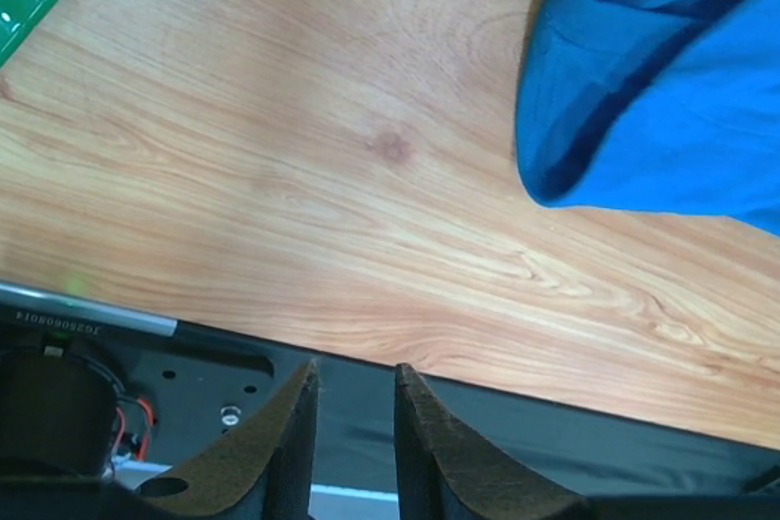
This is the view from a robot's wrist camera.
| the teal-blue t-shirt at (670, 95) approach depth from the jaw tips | 11 cm. |
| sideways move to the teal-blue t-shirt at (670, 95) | Right: 11 cm. |
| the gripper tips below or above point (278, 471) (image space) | Above. |
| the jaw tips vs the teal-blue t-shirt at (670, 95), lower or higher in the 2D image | Lower. |
